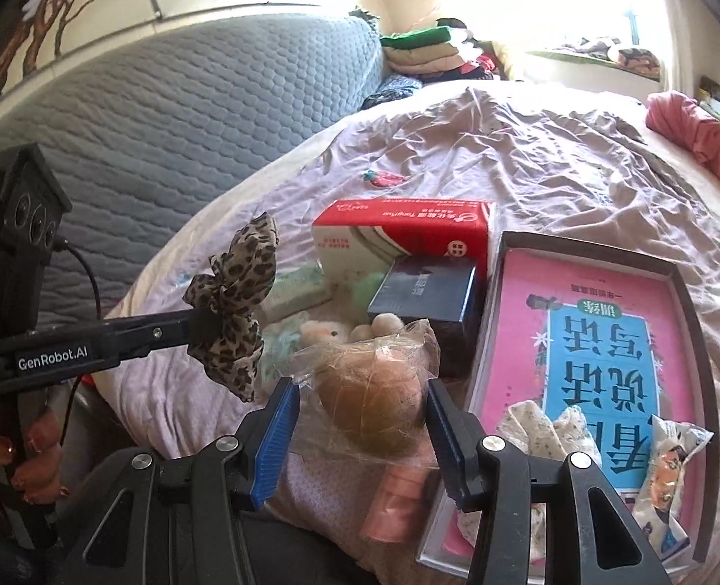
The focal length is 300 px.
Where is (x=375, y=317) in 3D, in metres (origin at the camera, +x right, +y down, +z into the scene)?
(0.011, 0.018, 0.219)

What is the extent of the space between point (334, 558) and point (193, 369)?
242 mm

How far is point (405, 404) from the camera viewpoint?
0.099 m

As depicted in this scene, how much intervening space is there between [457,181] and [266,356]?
14.88 inches

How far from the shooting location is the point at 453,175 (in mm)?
458

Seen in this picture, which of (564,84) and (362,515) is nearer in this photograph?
(362,515)

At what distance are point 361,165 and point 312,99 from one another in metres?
0.617

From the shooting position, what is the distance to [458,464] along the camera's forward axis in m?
0.068

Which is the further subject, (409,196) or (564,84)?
(564,84)

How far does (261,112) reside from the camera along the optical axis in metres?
0.779

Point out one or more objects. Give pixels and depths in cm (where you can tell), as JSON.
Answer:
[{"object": "clear crinkled plastic wrapper", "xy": [370, 403]}, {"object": "red-and-white cardboard tissue box", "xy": [401, 240], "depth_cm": 26.5}, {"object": "floral cloth", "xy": [541, 425], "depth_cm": 14.7}, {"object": "cream plush toy", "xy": [323, 334], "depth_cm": 24.8}, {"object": "dark blue box", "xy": [426, 292], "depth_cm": 22.4}, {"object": "snack packet", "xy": [672, 466]}]

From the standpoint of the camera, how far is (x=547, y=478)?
0.189ft

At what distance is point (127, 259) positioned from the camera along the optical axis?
1.623 feet

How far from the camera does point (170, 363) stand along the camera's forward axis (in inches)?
12.36

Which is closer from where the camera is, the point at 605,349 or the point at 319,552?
the point at 319,552

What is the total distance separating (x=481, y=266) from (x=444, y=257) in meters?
0.033

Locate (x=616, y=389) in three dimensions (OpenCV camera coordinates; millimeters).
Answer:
(204, 74, 167)

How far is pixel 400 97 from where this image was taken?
1.162 meters
